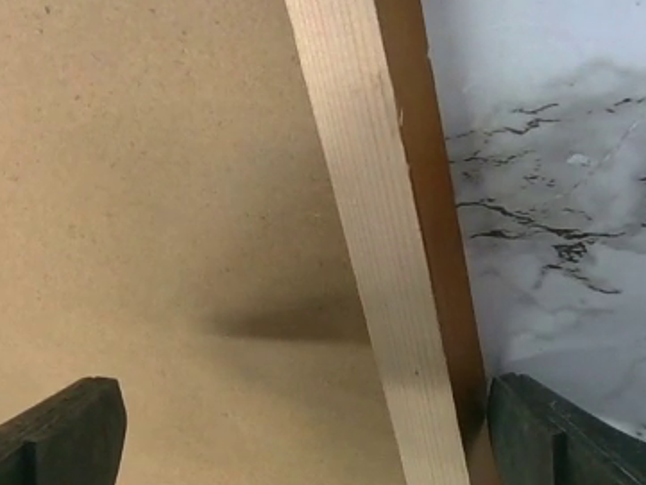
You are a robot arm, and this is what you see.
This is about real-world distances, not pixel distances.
(1) Tell me how far it is between the spot at column 620, row 244 and the spot at column 471, row 324. Spell it out.
Solution: Three centimetres
(2) The spot at column 620, row 244 closer than the spot at column 33, row 201?
Solution: Yes
(3) Calculate the distance from the spot at column 2, row 467 to the spot at column 630, row 357. Spell it out.
Solution: Eleven centimetres
(4) Checking: how far is the spot at column 2, row 467 from my camera right now? Spell it out.
Solution: Nine centimetres
(5) What depth would a depth sensor at the camera report for the spot at column 636, row 467? Spell it out.
Solution: Nine centimetres
(6) What depth would a depth sensor at the camera report for the spot at column 433, row 24? Spell it out.
Solution: Twelve centimetres
(7) At what distance from the camera does the spot at column 630, row 357 appear? Spell it out.
Solution: Fourteen centimetres
(8) Estimate the camera's range to the spot at column 471, row 324. Spell it out.
Solution: Fourteen centimetres
